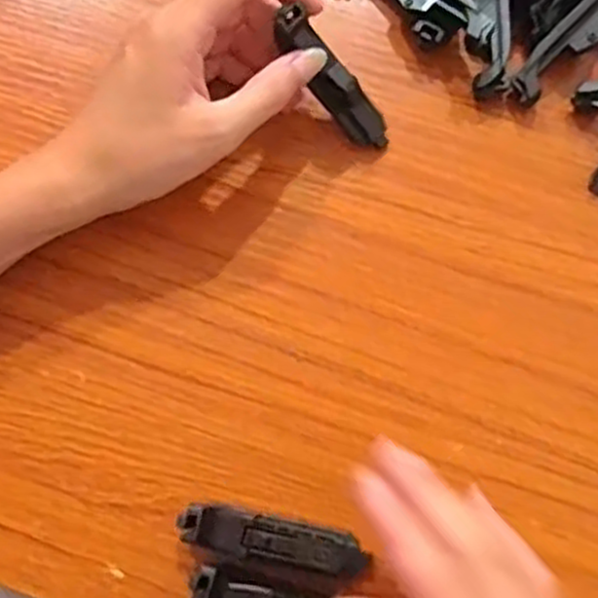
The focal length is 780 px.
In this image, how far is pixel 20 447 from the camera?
1.076ft

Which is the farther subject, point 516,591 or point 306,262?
point 306,262

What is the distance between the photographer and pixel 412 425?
332 millimetres

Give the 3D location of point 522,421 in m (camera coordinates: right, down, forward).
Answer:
(0.094, 0.051, 0.332)

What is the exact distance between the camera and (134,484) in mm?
326

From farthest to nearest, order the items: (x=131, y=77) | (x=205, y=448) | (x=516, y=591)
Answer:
(x=205, y=448)
(x=131, y=77)
(x=516, y=591)

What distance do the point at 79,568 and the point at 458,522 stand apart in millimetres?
155

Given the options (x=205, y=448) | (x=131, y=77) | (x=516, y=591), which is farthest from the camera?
(x=205, y=448)

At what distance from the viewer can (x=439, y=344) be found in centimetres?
33.9

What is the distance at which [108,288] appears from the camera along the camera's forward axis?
0.340 metres

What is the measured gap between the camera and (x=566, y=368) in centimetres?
33.9

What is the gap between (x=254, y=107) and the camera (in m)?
0.311

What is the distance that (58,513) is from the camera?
322mm

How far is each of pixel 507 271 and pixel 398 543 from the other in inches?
5.78

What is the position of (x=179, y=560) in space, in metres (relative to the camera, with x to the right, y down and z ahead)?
(-0.048, 0.105, 0.320)

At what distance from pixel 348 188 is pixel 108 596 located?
0.651 feet

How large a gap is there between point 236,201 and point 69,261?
0.254 ft

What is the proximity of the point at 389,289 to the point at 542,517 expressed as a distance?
113mm

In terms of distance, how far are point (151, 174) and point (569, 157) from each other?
190 mm

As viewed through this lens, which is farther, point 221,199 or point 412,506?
point 221,199

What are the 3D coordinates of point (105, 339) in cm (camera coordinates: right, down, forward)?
(-8.3, 1.7, 33.7)

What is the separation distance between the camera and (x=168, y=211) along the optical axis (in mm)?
347

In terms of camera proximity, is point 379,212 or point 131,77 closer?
point 131,77
